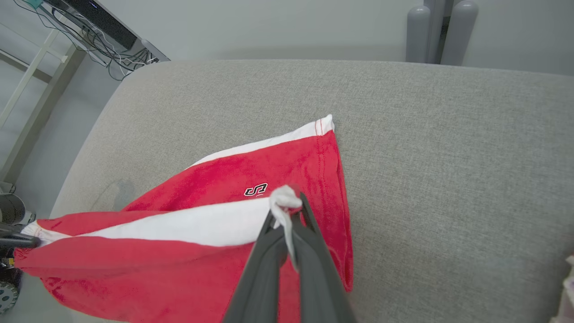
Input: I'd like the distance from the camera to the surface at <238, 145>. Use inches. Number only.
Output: 10.5
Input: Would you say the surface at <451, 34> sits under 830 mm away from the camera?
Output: Yep
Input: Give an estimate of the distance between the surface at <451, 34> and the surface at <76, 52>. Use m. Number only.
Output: 2.304
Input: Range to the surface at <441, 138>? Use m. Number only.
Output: 0.181
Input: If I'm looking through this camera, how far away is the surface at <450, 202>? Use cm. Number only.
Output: 16.0
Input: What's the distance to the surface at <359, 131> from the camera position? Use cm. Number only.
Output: 21.2
